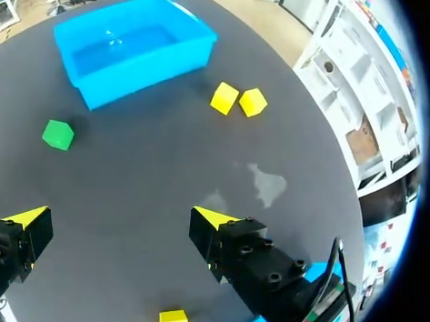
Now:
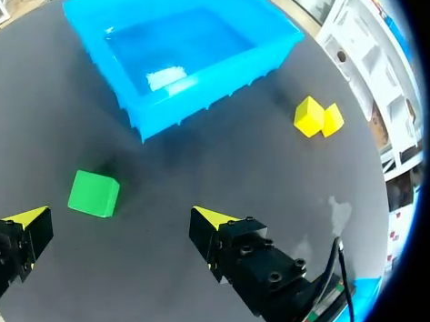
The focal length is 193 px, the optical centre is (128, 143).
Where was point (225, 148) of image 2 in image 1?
[142, 116]
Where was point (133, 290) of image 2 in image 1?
[73, 202]
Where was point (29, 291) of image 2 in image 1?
[9, 208]
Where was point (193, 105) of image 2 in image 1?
[122, 89]
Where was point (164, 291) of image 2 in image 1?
[92, 205]
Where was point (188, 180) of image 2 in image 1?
[115, 133]
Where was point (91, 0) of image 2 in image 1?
[72, 25]
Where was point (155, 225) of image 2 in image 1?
[91, 157]
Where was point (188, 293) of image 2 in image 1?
[108, 209]
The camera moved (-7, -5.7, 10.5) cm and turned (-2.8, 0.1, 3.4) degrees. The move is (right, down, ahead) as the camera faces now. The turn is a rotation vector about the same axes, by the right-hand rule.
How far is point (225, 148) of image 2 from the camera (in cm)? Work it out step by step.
In image 1: (142, 116)
Lens distortion: too large to triangulate
Depth by eye ≈ 15.9 cm
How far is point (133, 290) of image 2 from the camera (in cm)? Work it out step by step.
In image 1: (73, 202)
Lens distortion: too large to triangulate
Depth by eye ≈ 12.8 cm
